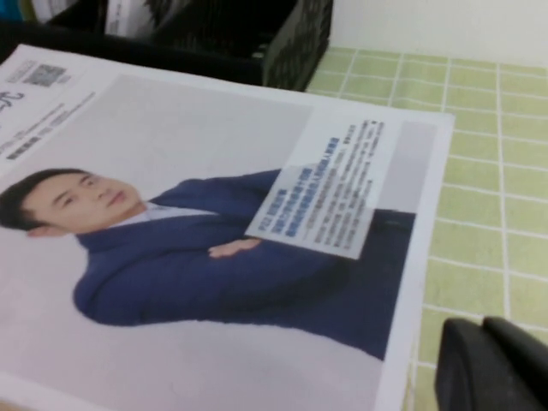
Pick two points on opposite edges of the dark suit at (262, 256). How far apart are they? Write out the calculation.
Actual size ~ 13.1 cm
Opposite edges: (86, 234), (399, 273)
Apparent size = sqrt((399 - 86)**2 + (273 - 234)**2) = 315 px
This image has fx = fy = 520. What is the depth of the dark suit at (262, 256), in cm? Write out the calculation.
Depth = focal length * actual size / apparent size = 520 * 13.1 / 315 = 21.6 cm
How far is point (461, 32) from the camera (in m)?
0.528
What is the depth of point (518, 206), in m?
0.371
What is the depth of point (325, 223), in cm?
22.6
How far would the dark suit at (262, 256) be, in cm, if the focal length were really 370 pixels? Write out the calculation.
Depth = focal length * actual size / apparent size = 370 * 13.1 / 315 = 15.4 cm
